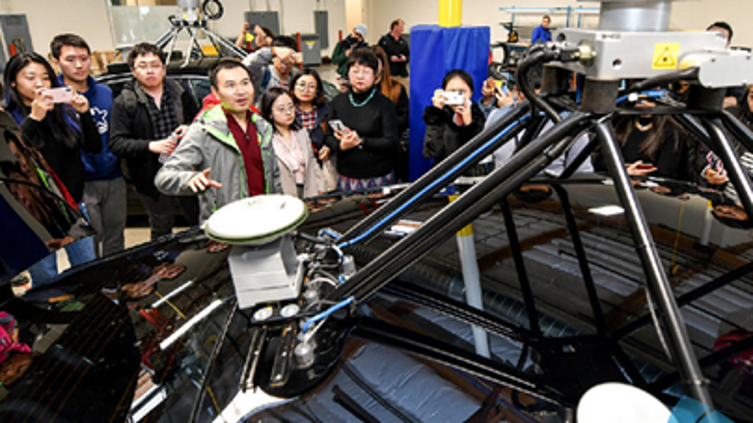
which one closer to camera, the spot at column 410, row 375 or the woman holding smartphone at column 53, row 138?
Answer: the spot at column 410, row 375
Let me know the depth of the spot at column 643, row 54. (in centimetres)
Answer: around 159 cm
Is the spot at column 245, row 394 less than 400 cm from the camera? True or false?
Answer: true
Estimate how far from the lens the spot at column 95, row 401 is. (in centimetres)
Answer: around 167 cm
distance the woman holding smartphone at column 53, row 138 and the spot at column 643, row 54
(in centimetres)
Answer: around 271 cm
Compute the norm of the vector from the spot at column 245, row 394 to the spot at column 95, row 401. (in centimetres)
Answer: around 39 cm
